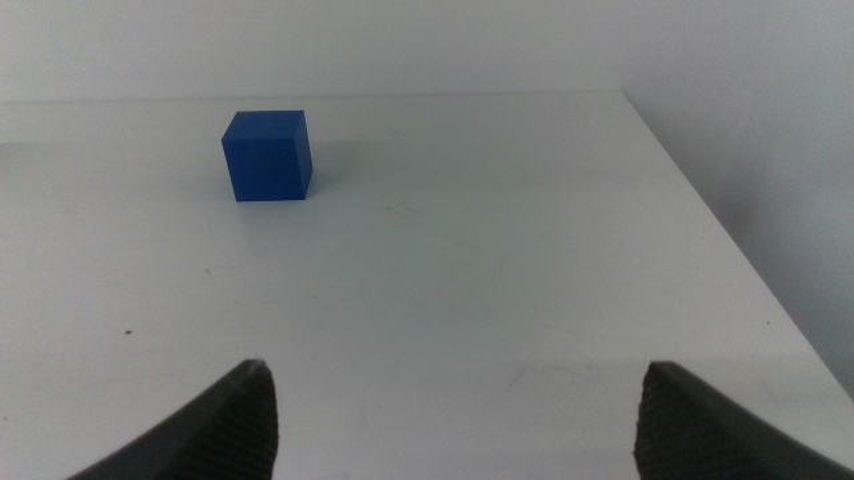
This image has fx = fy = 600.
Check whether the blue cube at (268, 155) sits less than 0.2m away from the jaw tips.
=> Nope
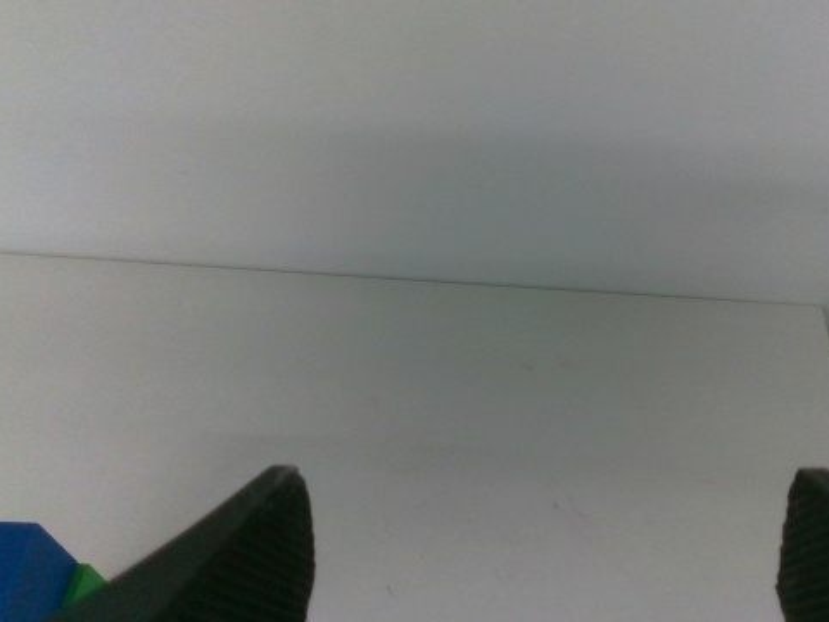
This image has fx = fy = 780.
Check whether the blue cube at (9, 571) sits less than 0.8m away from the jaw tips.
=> Yep
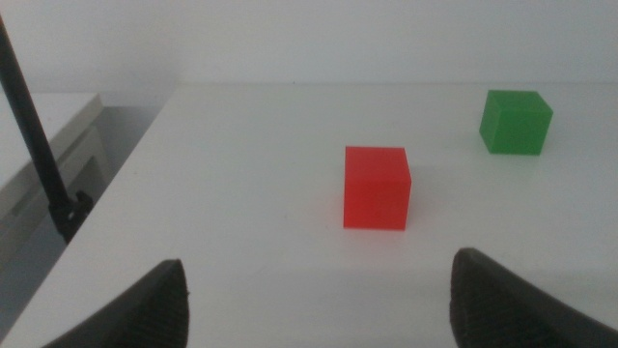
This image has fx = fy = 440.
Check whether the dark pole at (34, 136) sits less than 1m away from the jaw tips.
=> Yep
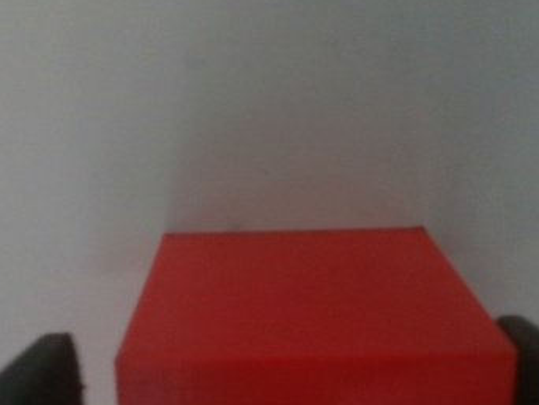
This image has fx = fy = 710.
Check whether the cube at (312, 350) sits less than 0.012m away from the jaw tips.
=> Nope
